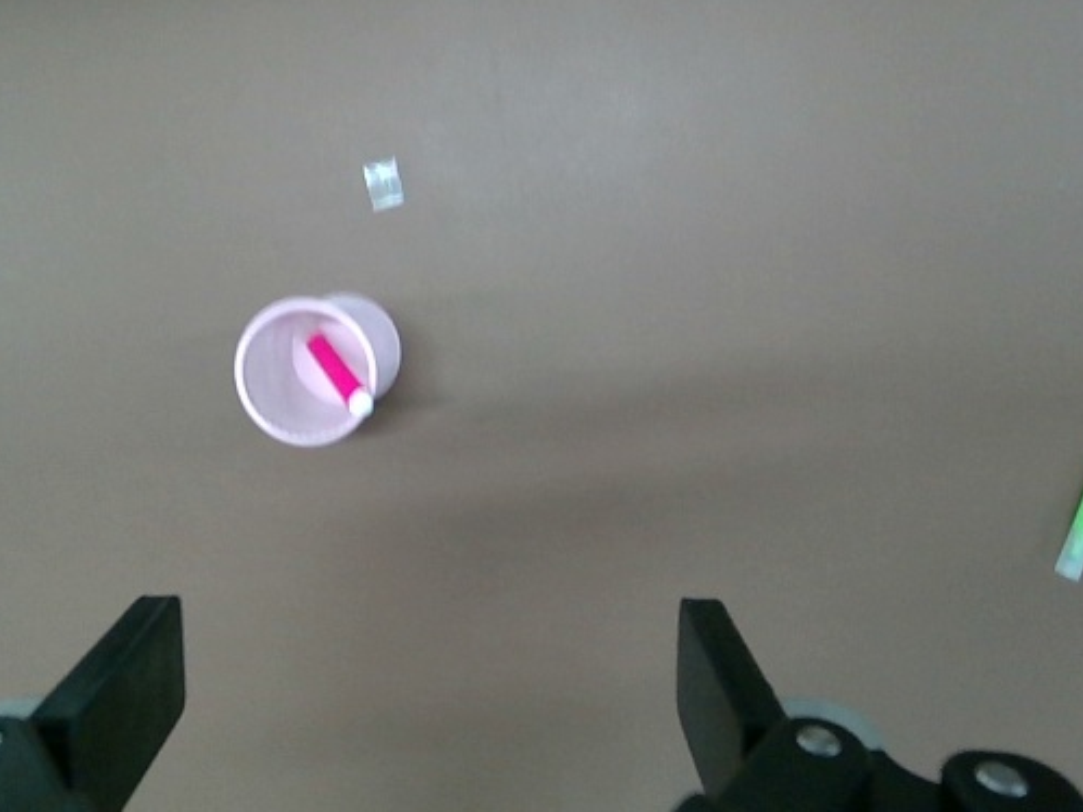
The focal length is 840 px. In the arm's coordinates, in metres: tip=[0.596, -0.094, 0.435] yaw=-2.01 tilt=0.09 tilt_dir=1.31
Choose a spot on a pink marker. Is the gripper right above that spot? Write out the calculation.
Pink marker: at (352, 389)
Where the gripper would land: (528, 322)
Error right in the picture: about -0.107 m
Error up in the picture: about -0.030 m
Picture right, in the arm's axes = (cos(yaw), sin(yaw)) = (cos(-2.01), sin(-2.01)) = (-0.425, -0.905)
Picture up, in the arm's axes = (-sin(yaw), cos(yaw)) = (0.905, -0.425)
Move = error right * picture right + error up * picture up = -0.107 * (-0.425, -0.905) + (-0.030) * (0.905, -0.425) = (0.018, 0.110) m
New position = tip + move = (0.596, -0.094) + (0.018, 0.110) = (0.614, 0.016) m
Distance to move = sqrt(0.018^2 + 0.110^2) = 0.111 m
Lined up (within 0.02 m)? 0.111 >= 0.02, so no
